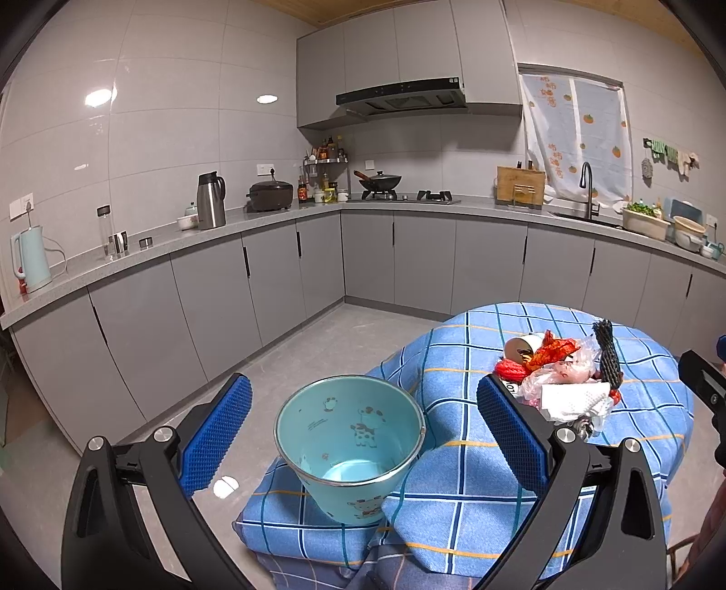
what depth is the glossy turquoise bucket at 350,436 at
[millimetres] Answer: about 508 mm
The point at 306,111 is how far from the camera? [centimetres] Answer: about 191.2 cm
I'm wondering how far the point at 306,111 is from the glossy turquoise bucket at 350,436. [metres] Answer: about 2.341 m
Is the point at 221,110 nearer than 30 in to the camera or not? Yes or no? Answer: no
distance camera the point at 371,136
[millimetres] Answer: about 2102 mm
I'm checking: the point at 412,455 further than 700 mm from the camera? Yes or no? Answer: no
